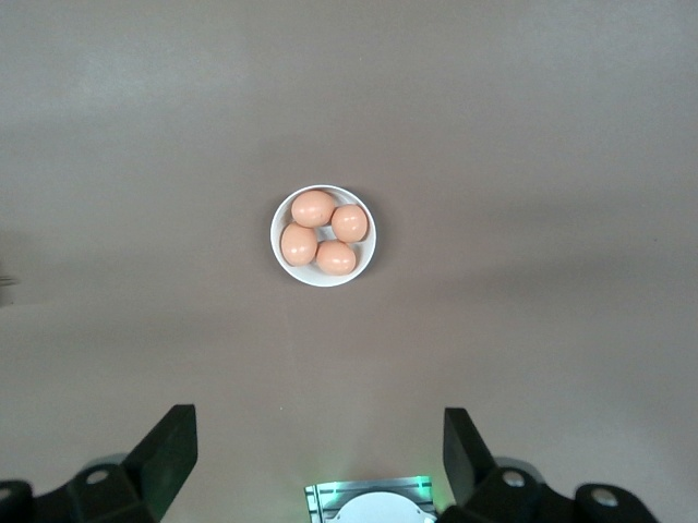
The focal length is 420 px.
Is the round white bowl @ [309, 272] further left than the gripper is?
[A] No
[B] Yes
B
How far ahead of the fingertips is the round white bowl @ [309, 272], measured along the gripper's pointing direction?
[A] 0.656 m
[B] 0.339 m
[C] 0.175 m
B
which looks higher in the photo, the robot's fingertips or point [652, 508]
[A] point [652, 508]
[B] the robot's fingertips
B
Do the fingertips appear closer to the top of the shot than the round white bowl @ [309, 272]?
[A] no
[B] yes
A
